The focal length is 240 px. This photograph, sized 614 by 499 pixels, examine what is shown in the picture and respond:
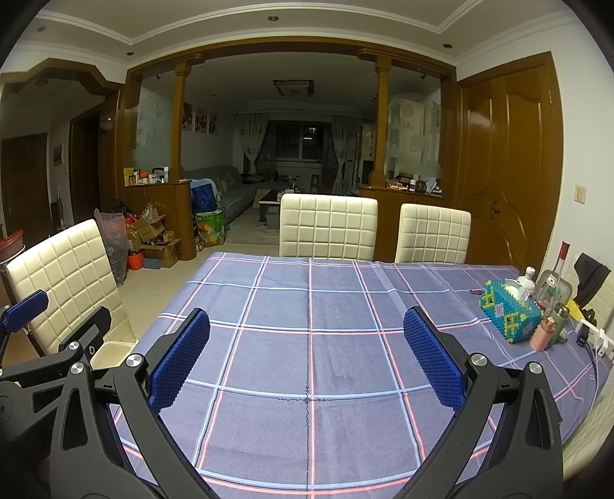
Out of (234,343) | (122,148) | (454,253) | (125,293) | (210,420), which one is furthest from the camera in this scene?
(122,148)

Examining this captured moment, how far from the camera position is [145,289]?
5.908 ft

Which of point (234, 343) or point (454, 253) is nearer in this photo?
point (234, 343)

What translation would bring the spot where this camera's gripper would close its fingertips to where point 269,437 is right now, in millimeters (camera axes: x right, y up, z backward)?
(-53, -233, -123)

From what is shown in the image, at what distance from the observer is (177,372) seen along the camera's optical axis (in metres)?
0.077

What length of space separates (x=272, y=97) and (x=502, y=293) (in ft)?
17.649

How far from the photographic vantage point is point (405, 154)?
2.307 meters

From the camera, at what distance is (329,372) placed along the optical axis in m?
0.380

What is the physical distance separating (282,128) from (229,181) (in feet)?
5.856

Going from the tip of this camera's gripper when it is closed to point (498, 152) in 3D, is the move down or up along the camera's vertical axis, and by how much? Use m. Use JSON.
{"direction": "up", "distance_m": 0.764}

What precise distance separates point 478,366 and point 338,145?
222.52 inches

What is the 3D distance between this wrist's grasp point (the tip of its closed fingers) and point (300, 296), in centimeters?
49.1

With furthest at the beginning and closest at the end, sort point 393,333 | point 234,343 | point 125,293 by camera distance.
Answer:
point 125,293
point 393,333
point 234,343

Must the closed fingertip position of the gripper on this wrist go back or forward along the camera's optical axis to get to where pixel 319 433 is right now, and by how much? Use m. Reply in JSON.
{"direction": "forward", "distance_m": 0.134}

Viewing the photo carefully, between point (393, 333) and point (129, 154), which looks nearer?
point (393, 333)

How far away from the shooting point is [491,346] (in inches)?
15.90

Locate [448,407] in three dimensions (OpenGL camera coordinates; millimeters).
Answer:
(244, -277, -280)

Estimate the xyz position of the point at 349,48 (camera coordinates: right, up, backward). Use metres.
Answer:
(0.418, 1.927, -1.676)

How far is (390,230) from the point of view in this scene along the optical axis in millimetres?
2190

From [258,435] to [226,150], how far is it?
5884 mm

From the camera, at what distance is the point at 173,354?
0.077 meters

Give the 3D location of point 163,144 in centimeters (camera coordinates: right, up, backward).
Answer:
(-177.4, 126.1, -236.2)

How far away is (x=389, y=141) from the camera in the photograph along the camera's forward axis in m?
2.333

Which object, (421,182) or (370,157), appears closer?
(421,182)

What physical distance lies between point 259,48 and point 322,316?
2507 mm

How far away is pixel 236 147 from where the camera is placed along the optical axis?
17.877ft

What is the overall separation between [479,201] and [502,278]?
1.186m
